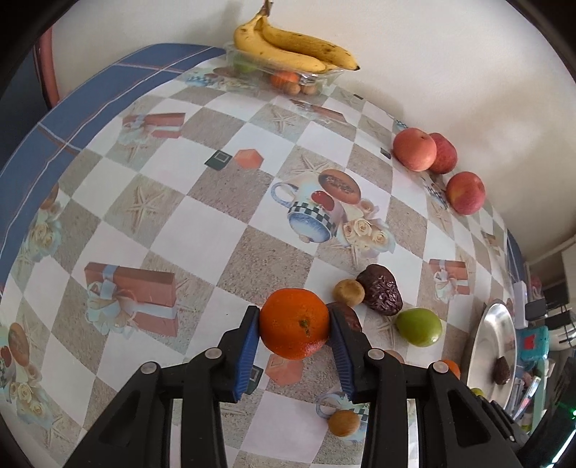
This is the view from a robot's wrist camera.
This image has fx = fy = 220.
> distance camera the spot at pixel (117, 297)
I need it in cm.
13.6 centimetres
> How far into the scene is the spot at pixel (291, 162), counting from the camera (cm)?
22.9 centimetres
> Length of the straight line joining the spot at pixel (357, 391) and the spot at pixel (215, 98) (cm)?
33.8 centimetres
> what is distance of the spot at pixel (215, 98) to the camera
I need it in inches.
9.3 inches
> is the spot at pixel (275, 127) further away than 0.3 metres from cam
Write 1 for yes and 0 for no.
0
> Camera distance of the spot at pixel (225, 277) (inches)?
6.7 inches
